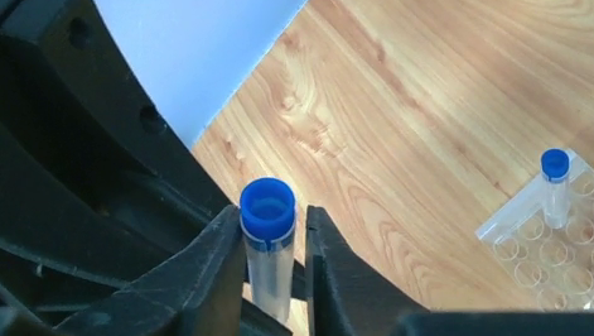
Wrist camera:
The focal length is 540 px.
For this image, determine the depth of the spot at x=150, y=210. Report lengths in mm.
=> approx. 161 mm
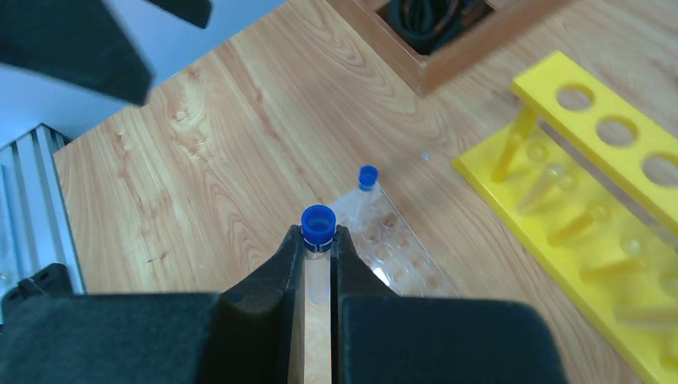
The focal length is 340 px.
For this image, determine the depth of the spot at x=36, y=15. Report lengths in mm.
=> approx. 87 mm
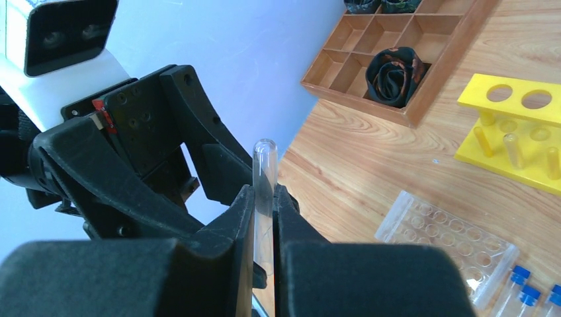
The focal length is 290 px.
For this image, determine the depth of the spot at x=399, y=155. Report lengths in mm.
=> approx. 444 mm
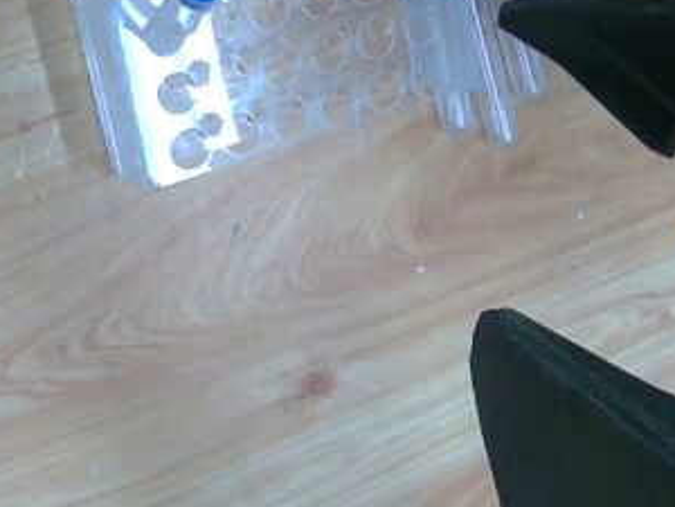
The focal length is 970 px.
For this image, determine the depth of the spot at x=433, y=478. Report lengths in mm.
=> approx. 441 mm
